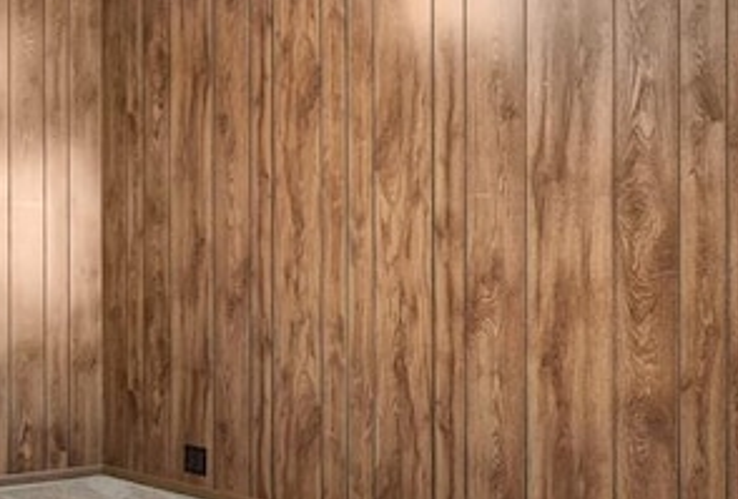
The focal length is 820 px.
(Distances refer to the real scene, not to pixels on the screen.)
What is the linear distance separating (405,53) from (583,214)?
34.0 inches

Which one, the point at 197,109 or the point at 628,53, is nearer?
the point at 628,53

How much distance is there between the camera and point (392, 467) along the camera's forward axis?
3.00 meters

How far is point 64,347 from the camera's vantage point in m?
3.81

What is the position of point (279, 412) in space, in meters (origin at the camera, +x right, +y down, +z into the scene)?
(-0.37, 0.67, 3.31)

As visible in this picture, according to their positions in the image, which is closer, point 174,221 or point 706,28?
point 706,28

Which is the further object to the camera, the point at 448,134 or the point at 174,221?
the point at 174,221

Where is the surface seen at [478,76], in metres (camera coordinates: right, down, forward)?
(0.35, -0.57, 2.88)

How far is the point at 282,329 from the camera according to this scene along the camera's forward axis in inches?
130

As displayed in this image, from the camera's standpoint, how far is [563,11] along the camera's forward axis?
9.00ft

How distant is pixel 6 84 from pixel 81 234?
2.58 feet

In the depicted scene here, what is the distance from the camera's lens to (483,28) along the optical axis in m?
2.89

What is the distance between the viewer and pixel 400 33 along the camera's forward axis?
305 centimetres

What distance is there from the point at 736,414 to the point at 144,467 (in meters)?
2.48

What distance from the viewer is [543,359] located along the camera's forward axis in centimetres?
273

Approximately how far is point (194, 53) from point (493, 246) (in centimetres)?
165

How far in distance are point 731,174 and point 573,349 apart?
0.66 meters

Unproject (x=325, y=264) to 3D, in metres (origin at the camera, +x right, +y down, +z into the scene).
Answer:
(-0.18, 0.06, 3.20)

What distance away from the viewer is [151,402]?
372 centimetres

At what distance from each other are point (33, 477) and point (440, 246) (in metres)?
2.24

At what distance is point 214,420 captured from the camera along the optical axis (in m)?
3.50
